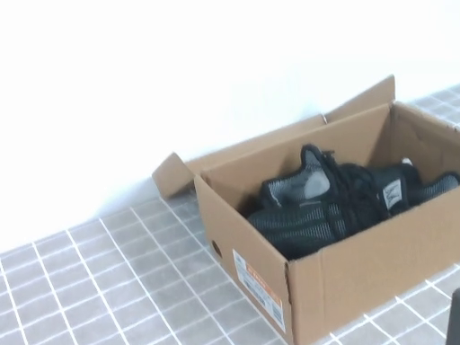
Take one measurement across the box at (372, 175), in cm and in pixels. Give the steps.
Physical span ≈ 35.2 cm
Edges: (220, 261), (456, 128)
Span in pixels = √((456 - 220)² + (261 - 128)²) = 271 px
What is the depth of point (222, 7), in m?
0.77
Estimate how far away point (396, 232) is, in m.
0.58
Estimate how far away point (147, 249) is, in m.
0.75
